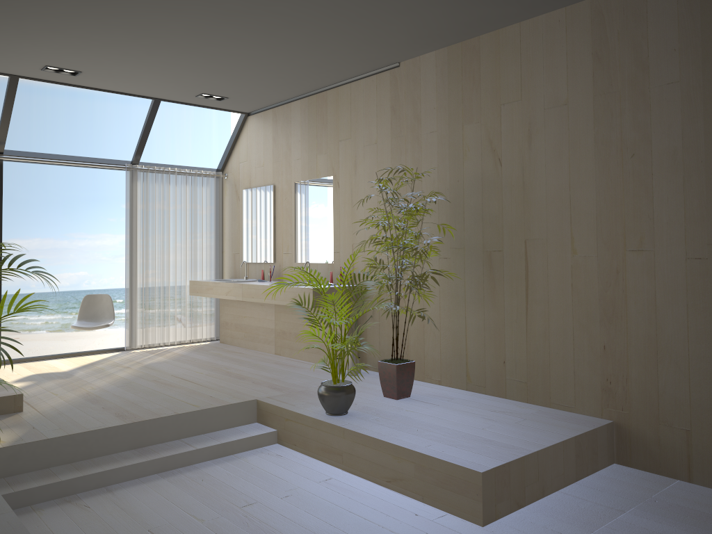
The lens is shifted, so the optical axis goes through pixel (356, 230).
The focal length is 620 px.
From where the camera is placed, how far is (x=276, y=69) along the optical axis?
5583 millimetres

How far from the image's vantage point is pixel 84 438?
3772 mm

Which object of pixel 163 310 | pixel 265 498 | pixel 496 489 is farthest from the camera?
pixel 163 310

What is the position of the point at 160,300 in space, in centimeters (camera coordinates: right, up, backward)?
(-225, -81, -709)

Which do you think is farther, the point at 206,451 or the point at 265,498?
the point at 206,451

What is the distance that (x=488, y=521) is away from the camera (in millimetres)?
3044

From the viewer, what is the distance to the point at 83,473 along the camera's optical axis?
3.54 metres

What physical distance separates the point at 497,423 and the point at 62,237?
14713 millimetres

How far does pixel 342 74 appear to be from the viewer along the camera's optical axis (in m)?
5.75

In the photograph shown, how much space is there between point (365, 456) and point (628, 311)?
73.3 inches

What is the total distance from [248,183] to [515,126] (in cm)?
373

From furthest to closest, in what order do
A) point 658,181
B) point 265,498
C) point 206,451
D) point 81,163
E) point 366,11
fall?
point 81,163, point 366,11, point 206,451, point 658,181, point 265,498

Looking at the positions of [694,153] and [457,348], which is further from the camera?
[457,348]

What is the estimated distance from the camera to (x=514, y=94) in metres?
4.52

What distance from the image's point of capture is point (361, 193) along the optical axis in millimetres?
5783

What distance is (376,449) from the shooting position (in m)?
3.59

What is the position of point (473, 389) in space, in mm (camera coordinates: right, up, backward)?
(910, -1232, -4751)

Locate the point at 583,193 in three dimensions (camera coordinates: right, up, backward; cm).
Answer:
(151, 24, -409)

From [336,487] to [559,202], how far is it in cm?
235

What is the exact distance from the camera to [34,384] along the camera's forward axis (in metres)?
5.20

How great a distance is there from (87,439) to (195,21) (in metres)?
2.90

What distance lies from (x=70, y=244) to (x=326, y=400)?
550 inches

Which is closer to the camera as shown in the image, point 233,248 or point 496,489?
point 496,489
